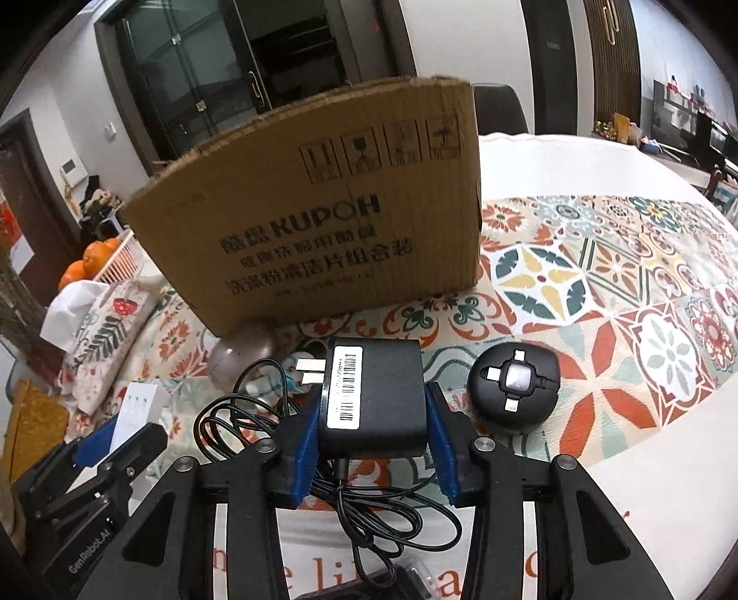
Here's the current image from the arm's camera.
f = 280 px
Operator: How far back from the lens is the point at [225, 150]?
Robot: Roughly 11.4 centimetres.
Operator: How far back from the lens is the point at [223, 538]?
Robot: Roughly 12.3 centimetres.
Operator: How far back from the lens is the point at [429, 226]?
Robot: Roughly 16.3 centimetres.
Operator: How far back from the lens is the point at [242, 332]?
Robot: Roughly 20.2 centimetres.
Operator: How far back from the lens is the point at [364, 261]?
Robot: Roughly 18.1 centimetres.
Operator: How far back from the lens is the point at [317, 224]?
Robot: Roughly 15.6 centimetres.
